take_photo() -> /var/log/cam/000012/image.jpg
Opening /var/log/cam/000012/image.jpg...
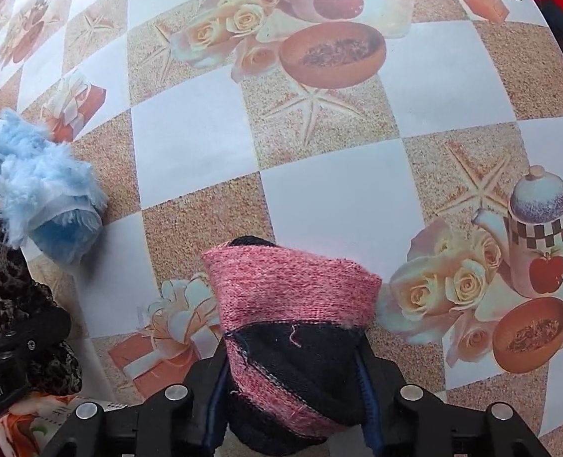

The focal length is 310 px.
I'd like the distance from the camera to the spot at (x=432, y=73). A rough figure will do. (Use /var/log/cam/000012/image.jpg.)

12 cm

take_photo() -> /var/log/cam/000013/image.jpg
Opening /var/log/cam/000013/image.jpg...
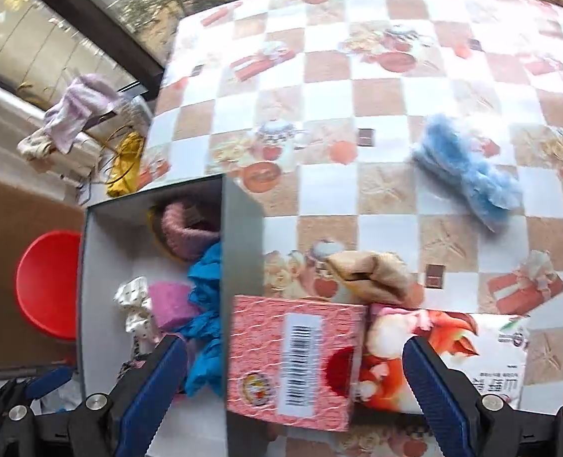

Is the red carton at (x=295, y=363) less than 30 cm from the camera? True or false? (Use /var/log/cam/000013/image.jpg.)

true

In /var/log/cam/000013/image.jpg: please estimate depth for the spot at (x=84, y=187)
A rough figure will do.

132 cm

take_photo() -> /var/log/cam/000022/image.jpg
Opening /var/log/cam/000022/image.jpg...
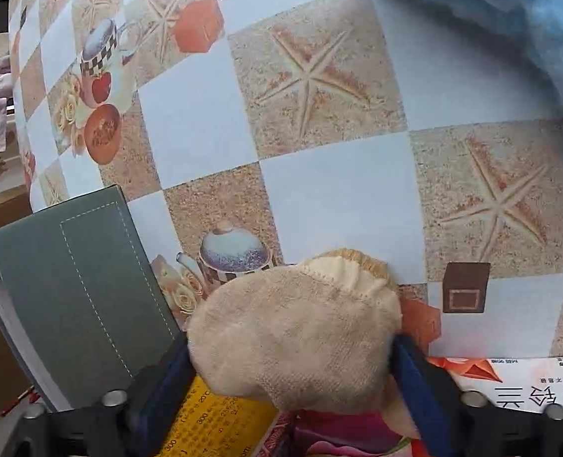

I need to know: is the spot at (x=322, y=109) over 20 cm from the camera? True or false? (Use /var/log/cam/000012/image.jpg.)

false

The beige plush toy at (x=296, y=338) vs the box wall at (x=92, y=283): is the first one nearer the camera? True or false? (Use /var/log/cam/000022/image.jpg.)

true

